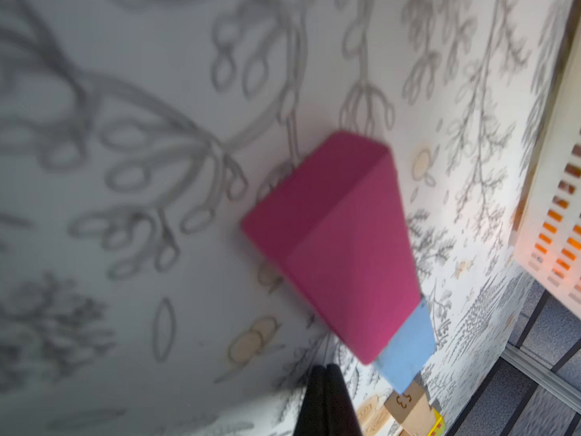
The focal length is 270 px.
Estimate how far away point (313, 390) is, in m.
0.079
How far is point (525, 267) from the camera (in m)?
0.196
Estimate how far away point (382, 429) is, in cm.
19.9
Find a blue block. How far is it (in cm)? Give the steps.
Location: (401, 361)
Endpoints: (386, 380), (430, 321)
Size in the image = √((430 − 386)² + (380 − 321)²) = 74 px
Real size ≈ 2.7 cm
Distance = focal length × real size / size in the image = 270 × 2.7 / 74 = 9.9 cm
